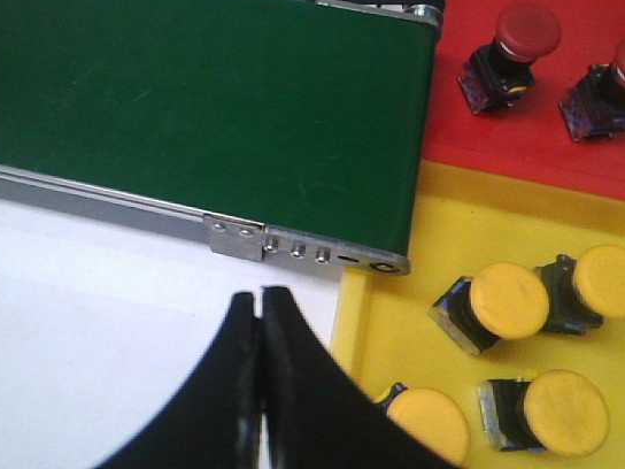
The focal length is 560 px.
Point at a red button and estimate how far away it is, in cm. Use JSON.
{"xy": [529, 29], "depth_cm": 33.8}
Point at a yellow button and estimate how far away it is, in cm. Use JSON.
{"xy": [566, 416], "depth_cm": 26.2}
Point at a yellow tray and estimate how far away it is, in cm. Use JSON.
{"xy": [475, 218], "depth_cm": 37.4}
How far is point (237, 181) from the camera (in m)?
0.311
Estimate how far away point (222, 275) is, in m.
0.363
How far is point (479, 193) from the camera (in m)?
0.369
